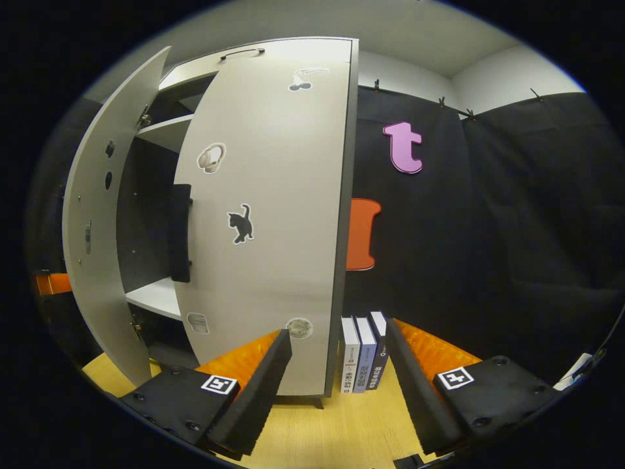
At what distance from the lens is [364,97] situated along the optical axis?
2.749ft

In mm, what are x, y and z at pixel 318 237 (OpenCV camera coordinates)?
(8, 5, 310)

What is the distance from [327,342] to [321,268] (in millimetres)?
161

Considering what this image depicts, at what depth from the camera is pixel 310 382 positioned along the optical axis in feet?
1.112

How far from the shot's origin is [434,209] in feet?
2.794

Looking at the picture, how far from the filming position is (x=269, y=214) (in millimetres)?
302

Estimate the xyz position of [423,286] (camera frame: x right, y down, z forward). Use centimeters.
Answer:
(53.7, 28.6, 88.0)

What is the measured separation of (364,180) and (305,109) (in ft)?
2.002

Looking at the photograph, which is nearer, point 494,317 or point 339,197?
point 339,197

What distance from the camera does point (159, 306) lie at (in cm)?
37.2

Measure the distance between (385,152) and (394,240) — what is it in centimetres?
46.7

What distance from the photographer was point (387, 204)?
868 millimetres

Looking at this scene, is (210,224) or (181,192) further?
(210,224)

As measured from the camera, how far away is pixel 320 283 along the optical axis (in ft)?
1.034

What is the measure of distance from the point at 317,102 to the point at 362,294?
33.49 inches

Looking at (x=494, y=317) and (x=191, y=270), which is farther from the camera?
(x=494, y=317)

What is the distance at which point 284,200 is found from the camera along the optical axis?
0.993 feet

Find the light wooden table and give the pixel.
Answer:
(331, 430)
